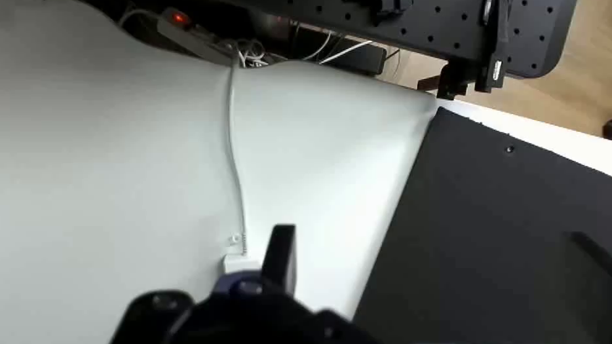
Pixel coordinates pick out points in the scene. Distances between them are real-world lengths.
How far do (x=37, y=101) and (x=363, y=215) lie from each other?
0.425m

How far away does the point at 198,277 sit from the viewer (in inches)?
25.34

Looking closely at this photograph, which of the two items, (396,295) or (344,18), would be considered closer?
(344,18)

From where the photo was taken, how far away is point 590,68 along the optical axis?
158.1 centimetres

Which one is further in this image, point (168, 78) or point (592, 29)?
point (592, 29)

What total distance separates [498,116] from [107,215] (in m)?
0.524

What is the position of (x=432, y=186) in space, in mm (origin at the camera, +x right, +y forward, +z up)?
(171, 638, -19)

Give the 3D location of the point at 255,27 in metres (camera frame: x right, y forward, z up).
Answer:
(-0.060, 0.597, 0.176)

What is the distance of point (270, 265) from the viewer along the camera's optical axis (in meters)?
0.130

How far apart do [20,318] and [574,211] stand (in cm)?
75.8

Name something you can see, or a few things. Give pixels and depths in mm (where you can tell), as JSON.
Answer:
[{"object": "strip", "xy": [238, 262]}, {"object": "lit red switch", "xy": [179, 18], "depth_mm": 578}]

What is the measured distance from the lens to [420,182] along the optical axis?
0.637 metres

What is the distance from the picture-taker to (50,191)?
2.026ft

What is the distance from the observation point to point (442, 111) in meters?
0.622

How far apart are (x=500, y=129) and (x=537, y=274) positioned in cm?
21.8

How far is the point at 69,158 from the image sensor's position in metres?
0.612

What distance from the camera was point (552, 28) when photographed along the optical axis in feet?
1.783

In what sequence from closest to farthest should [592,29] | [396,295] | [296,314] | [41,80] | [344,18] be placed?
[296,314], [344,18], [41,80], [396,295], [592,29]
